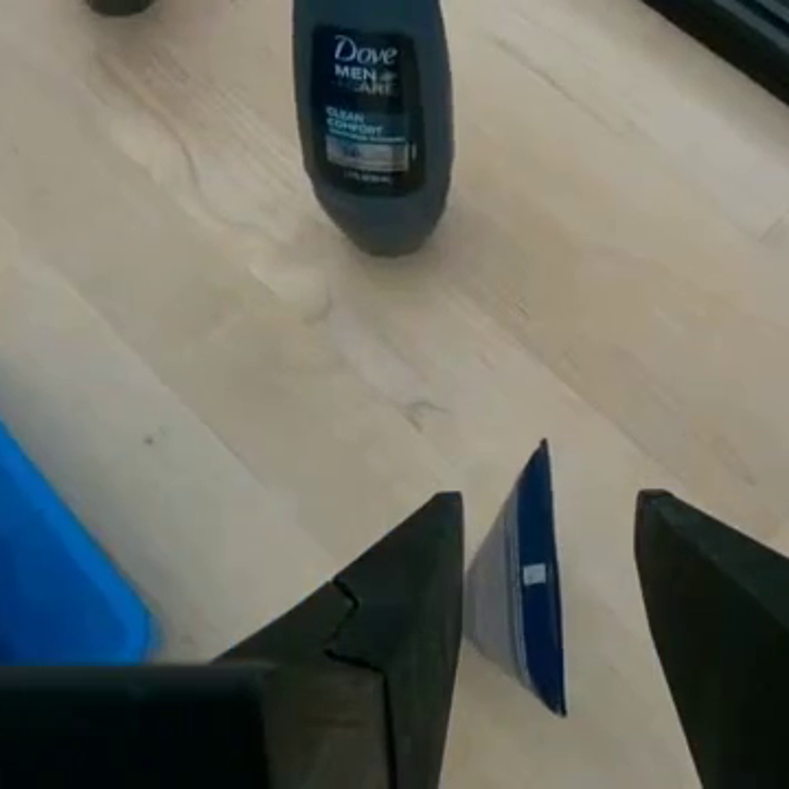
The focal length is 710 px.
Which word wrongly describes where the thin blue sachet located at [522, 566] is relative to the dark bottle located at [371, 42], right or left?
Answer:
Left
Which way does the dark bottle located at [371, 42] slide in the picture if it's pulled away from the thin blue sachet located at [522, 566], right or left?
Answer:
Left
